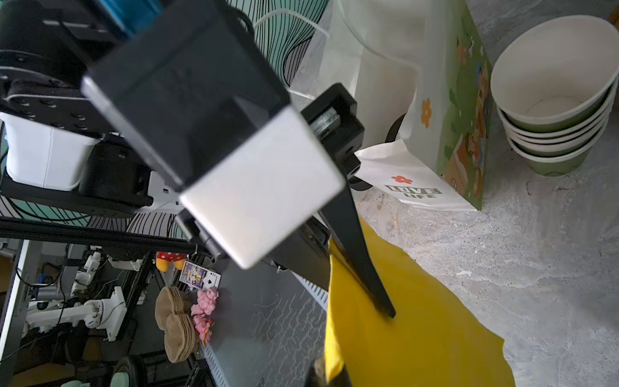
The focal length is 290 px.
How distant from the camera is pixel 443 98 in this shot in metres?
0.301

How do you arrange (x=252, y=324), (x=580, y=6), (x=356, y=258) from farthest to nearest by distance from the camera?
1. (x=252, y=324)
2. (x=580, y=6)
3. (x=356, y=258)

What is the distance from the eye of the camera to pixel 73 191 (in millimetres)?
327

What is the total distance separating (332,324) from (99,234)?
81.3cm

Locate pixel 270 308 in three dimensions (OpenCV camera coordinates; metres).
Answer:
(-0.090, 0.253, 0.666)

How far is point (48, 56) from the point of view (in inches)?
5.90

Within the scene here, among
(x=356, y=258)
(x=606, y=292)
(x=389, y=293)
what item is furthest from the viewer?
(x=606, y=292)

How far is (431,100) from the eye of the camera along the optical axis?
27.8cm

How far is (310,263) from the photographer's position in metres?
0.138

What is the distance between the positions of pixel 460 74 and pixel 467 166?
0.349 feet

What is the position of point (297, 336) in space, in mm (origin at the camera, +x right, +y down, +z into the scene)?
(-23, 283, 594)

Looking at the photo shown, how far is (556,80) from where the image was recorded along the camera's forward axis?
291 mm

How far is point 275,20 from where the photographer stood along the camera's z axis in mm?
793

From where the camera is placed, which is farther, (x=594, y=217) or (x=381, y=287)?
(x=594, y=217)

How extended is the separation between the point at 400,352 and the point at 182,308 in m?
0.865

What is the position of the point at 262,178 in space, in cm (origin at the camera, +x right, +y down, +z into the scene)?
(-1.0, -0.3, 6.6)

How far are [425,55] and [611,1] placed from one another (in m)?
0.361

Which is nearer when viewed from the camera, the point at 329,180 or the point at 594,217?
the point at 329,180

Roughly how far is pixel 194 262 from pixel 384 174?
2.397 feet

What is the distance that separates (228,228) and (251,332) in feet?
2.309

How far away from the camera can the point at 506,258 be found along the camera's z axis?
1.292 feet

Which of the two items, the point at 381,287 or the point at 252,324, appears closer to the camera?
the point at 381,287

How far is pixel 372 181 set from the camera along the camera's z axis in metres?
0.366
